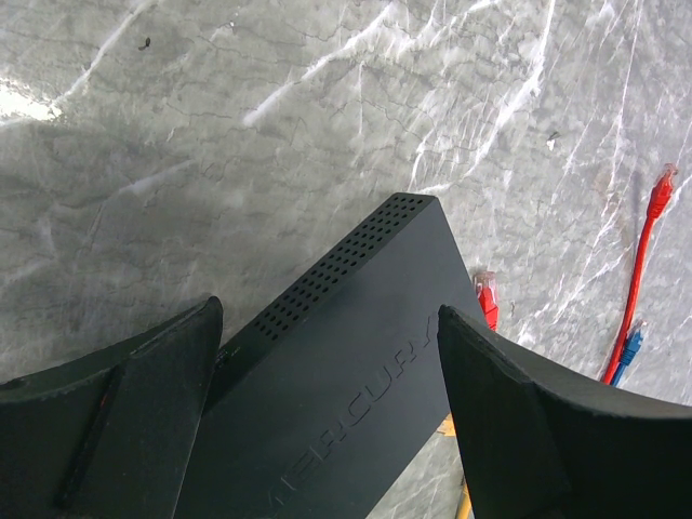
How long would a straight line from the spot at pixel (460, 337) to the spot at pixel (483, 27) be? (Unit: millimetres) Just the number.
164
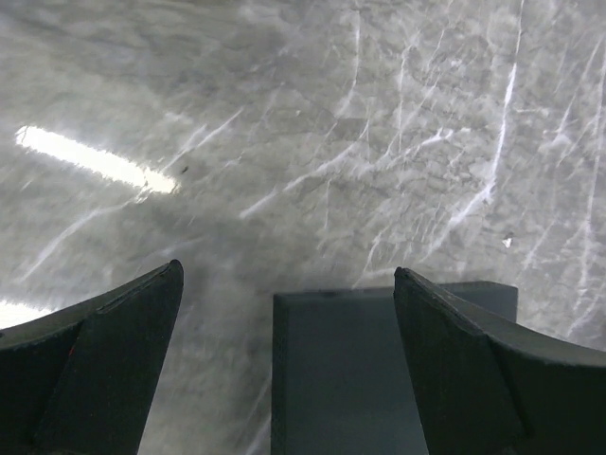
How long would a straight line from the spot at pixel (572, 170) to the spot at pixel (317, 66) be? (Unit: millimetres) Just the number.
226
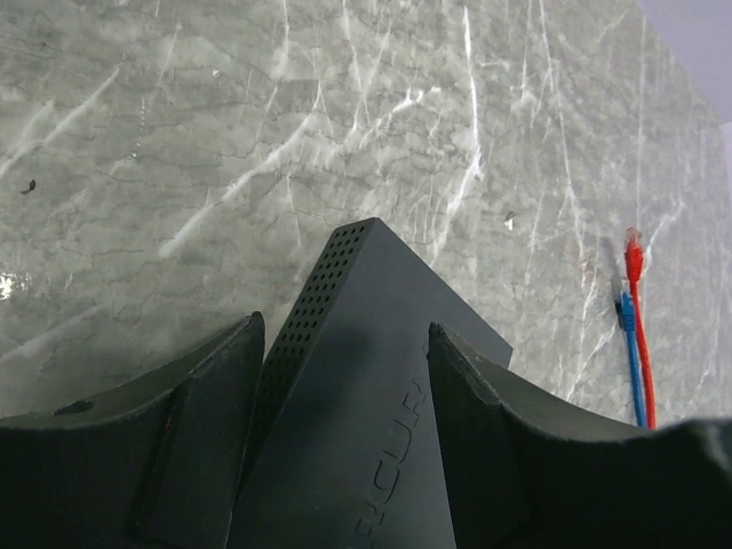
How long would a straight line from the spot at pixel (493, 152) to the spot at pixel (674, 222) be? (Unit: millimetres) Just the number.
331
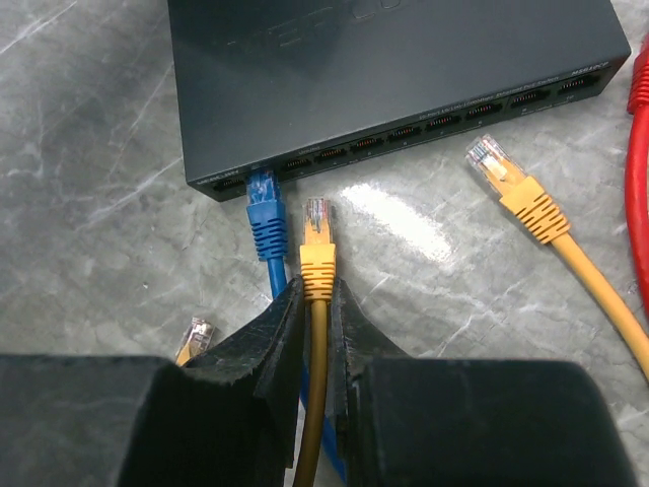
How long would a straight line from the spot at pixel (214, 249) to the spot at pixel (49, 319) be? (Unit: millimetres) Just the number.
92
